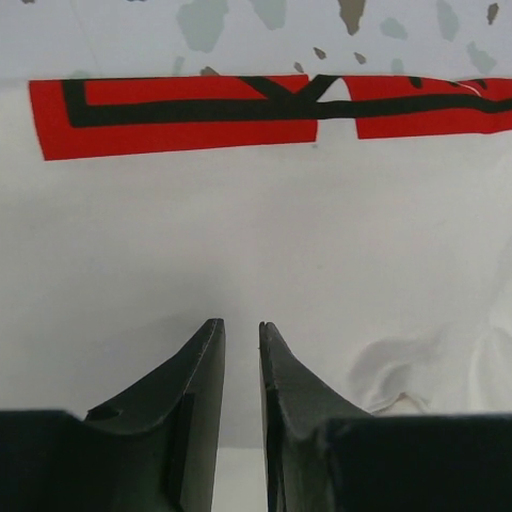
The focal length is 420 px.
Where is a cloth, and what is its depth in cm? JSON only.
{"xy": [419, 256], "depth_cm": 20.7}
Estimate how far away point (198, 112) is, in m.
0.16
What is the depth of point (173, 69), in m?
0.16
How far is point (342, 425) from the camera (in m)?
0.03
